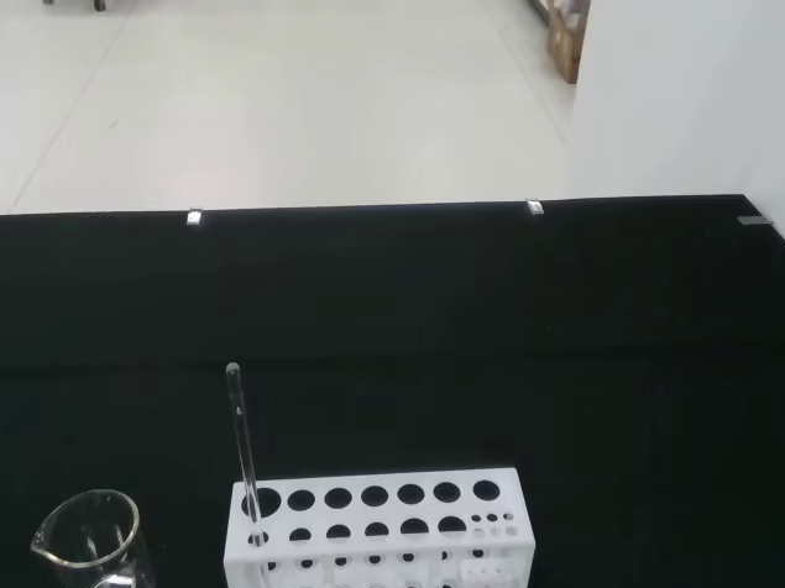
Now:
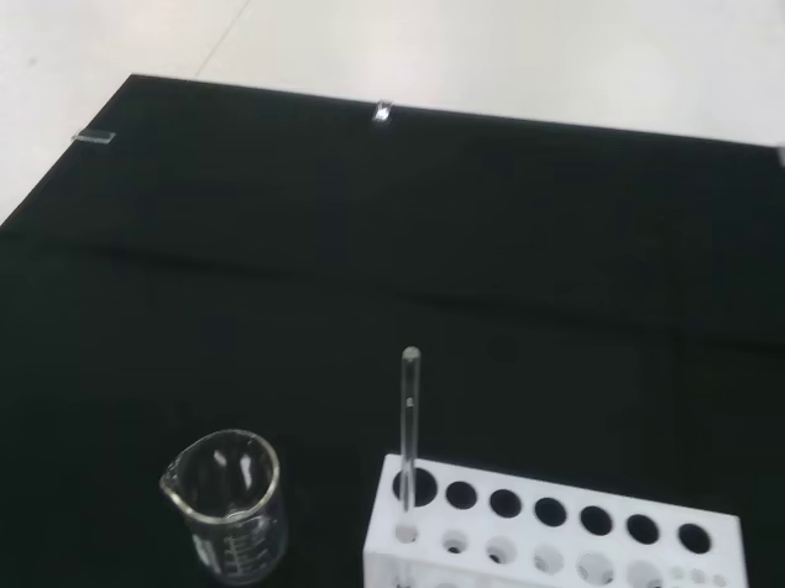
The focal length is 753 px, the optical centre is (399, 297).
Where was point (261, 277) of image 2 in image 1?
[99, 372]
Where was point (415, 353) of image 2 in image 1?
[236, 366]
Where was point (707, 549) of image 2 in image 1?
[497, 495]
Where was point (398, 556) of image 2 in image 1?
[254, 557]
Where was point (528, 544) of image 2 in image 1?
[359, 523]
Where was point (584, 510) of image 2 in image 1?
[400, 489]
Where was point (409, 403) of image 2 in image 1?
[237, 412]
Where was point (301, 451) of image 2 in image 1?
[159, 511]
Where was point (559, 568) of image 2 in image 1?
[386, 535]
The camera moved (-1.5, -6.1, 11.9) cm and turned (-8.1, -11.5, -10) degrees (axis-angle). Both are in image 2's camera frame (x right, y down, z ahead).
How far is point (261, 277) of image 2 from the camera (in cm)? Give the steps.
Same point in image 1: (99, 372)
Lens distortion: small
Without the rotation = (99, 372) rotated by (8.1, 11.5, 10) degrees = (264, 227)
Parallax in y = 227 - 277 = -50 px
Pixels from centre = 227 - 297 = -70 px
Depth = (focal length × move down - pixels from centre × move ahead) / parallax = (753 × (-6.1) - (-70) × 11.9) / (-50) = (-4593.3 - (-833)) / (-50) = -3760.3 / (-50) = 75.2 cm
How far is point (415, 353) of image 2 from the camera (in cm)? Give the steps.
Same point in image 1: (236, 366)
Lens distortion: small
Without the rotation = (236, 366) rotated by (8.1, 11.5, 10) degrees = (389, 244)
Parallax in y = 244 - 353 = -109 px
Pixels from centre = 244 - 297 = -53 px
Depth = (focal length × move down - pixels from centre × move ahead) / parallax = (753 × (-6.1) - (-53) × 11.9) / (-109) = (-4593.3 - (-630.7)) / (-109) = -3962.6 / (-109) = 36.4 cm
